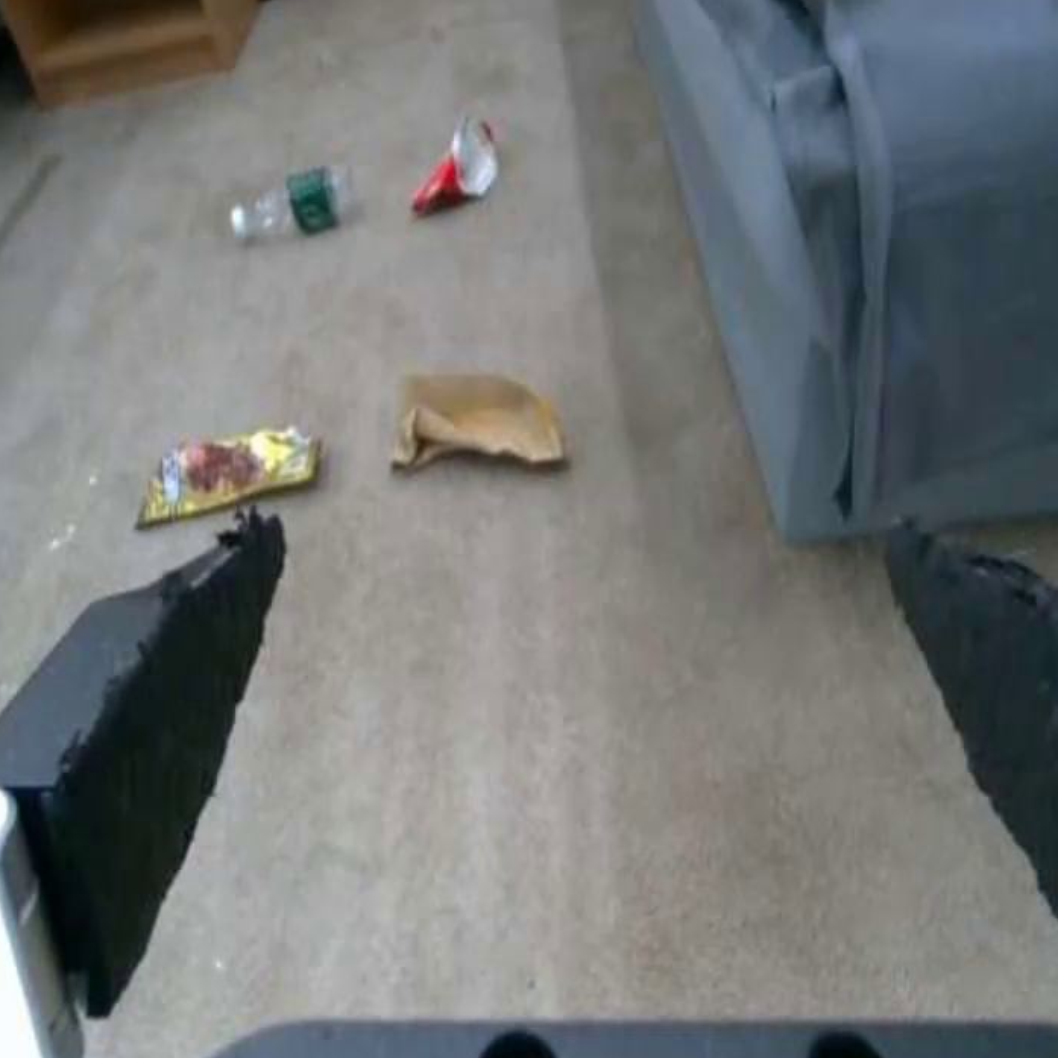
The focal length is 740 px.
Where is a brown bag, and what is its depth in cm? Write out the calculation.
Location: (477, 422)
Endpoints: (400, 421), (558, 418)
Apparent size = √((558 - 400)² + (421 - 418)²) = 158 px
Physical size ≈ 15.9 cm
Distance = focal length · physical size / apparent size = 740 · 15.9 / 158 = 74.5 cm
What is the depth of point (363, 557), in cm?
71.5
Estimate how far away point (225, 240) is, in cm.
110.2
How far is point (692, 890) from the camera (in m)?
0.505
